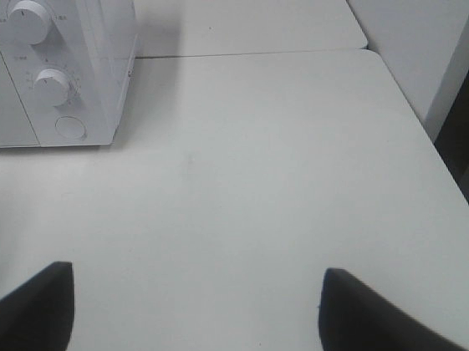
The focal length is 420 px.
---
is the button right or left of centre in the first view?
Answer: left
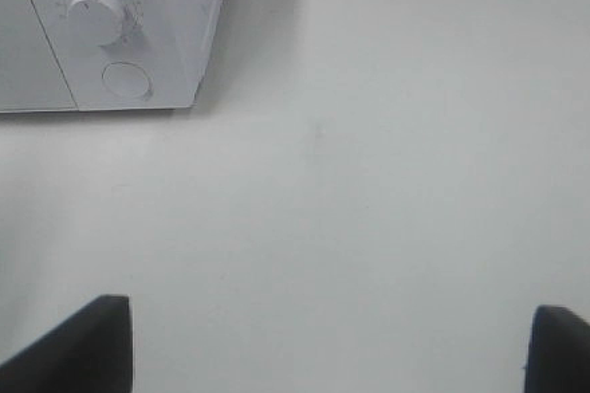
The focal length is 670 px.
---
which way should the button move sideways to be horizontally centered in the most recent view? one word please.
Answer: right
